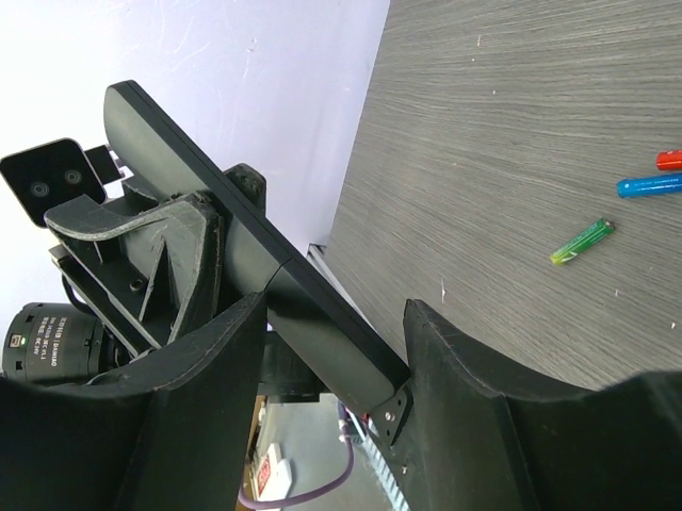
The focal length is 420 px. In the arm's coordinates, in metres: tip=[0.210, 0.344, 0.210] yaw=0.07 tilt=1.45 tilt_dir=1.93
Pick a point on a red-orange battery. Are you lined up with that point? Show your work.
Red-orange battery: pixel (664, 159)
Where the gripper would land, going straight down: (334, 305)
Error right in the image: about 0.033 m
Error up in the image: about 0.094 m
Image right, in the arm's axes = (cos(yaw), sin(yaw)) = (cos(0.07), sin(0.07)) = (0.998, 0.070)
Image up, in the arm's axes = (-sin(yaw), cos(yaw)) = (-0.070, 0.998)
Move = error right * image right + error up * image up = 0.033 * (0.998, 0.070) + 0.094 * (-0.070, 0.998) = (0.026, 0.096) m
Goal = tip + move = (0.210, 0.344) + (0.026, 0.096) = (0.236, 0.440) m
Length of the move = sqrt(0.026^2 + 0.096^2) = 0.099 m
Lined up (within 0.02 m)? 0.099 >= 0.02, so no
